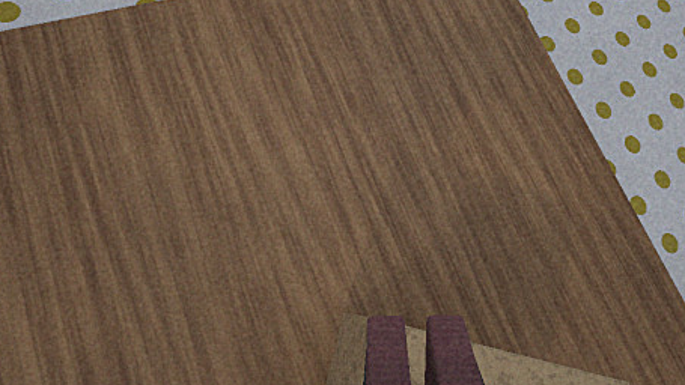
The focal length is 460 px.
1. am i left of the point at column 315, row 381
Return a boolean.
False
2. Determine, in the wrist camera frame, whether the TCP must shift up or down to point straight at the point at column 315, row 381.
Needs to go down.
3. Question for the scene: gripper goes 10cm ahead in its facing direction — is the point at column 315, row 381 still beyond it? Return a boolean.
False
